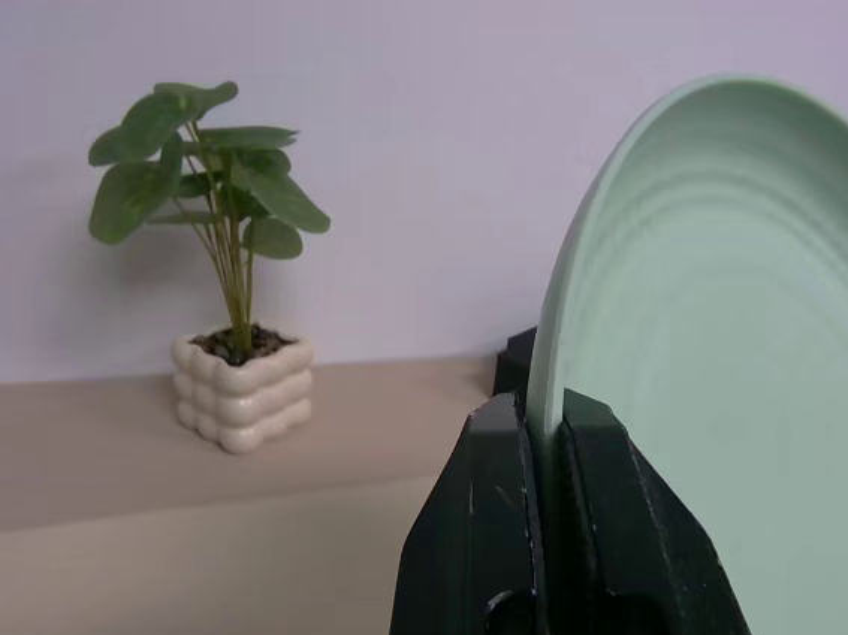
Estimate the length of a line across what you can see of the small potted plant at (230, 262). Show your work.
Actual span ≈ 27.3 cm
Edges: (151, 94), (305, 419)
Apparent span = √((305 - 151)² + (419 - 94)²) = 360 px
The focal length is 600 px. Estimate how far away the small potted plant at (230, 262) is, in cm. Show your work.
Distance from the camera = focal length · actual span / apparent span = 600 · 27.3 / 360 = 45.5 cm
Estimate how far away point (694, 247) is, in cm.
14.9
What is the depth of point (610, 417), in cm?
8.0
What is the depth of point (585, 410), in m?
0.08
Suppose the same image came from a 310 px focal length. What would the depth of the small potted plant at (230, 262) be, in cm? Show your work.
Distance from the camera = focal length · actual span / apparent span = 310 · 27.3 / 360 = 23.5 cm
